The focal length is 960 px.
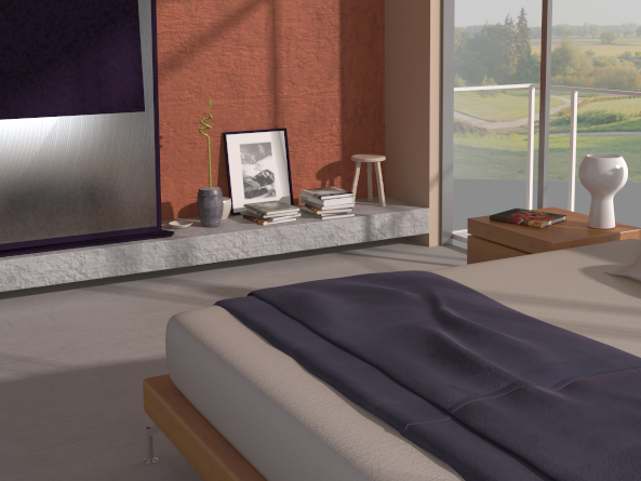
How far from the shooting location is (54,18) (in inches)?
209

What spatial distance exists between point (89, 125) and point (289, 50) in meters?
1.61

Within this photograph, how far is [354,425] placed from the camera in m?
2.38

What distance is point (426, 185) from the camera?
21.5 ft

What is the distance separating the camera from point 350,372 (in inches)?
106

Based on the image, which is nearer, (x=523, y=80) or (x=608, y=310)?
(x=608, y=310)

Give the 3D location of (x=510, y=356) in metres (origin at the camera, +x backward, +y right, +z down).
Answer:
(-2.74, 0.54, 0.33)

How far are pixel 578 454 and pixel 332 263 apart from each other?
13.5 ft

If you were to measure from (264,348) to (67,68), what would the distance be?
9.99 ft

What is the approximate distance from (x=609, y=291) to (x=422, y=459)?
1.55 metres

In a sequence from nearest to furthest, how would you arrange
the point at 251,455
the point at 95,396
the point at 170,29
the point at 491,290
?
1. the point at 251,455
2. the point at 491,290
3. the point at 95,396
4. the point at 170,29

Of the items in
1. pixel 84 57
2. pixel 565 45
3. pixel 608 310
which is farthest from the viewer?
pixel 565 45

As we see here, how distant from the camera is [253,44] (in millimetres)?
6335

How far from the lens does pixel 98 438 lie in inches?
145

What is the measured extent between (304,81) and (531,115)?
1653mm

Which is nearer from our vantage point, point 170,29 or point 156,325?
point 156,325

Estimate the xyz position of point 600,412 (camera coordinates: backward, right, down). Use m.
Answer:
(-2.35, 0.68, 0.42)

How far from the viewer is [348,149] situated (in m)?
6.83

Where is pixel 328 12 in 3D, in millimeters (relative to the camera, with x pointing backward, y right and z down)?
(-6543, 52, -1576)

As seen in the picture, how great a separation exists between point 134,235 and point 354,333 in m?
3.06

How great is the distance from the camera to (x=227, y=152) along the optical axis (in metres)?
6.36

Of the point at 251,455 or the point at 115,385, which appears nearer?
the point at 251,455

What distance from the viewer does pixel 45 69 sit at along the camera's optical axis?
534cm
